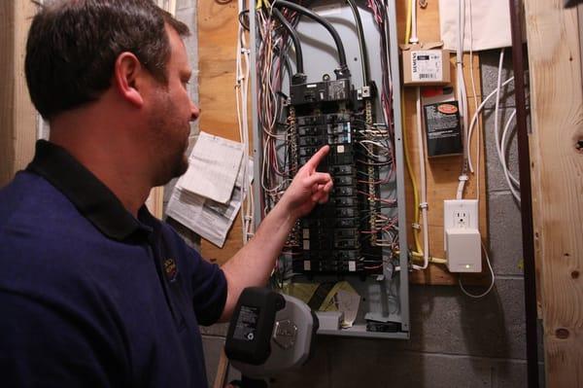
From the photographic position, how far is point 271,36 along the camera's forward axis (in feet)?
4.49

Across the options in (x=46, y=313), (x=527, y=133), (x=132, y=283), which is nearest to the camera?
(x=46, y=313)

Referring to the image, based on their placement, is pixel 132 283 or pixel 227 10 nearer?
pixel 132 283

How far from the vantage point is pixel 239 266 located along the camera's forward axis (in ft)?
3.59

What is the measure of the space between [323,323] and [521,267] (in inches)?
25.5

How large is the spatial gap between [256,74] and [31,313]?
99cm

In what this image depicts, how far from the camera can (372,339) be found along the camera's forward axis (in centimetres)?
131

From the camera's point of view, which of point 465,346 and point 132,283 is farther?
point 465,346

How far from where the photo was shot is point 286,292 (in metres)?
1.33

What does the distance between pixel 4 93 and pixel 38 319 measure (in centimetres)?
119

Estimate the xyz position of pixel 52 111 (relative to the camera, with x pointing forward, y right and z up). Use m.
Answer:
(0.67, -0.43, 0.15)

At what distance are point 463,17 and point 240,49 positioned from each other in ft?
2.66

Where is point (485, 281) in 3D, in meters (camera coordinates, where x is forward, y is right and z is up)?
(1.20, 0.62, -0.28)

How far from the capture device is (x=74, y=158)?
64 centimetres

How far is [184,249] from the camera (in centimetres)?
98

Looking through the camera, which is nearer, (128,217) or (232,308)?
(128,217)

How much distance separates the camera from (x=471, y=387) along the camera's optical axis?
1215 mm

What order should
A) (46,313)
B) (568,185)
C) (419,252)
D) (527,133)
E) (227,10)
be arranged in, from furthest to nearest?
(227,10) > (419,252) > (527,133) > (568,185) > (46,313)

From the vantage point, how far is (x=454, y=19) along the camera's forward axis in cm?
124

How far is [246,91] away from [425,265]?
922 mm

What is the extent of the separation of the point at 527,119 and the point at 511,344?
0.70m

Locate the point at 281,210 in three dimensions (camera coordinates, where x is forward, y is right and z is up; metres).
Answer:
(1.13, -0.03, -0.05)

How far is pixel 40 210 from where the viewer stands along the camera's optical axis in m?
0.57
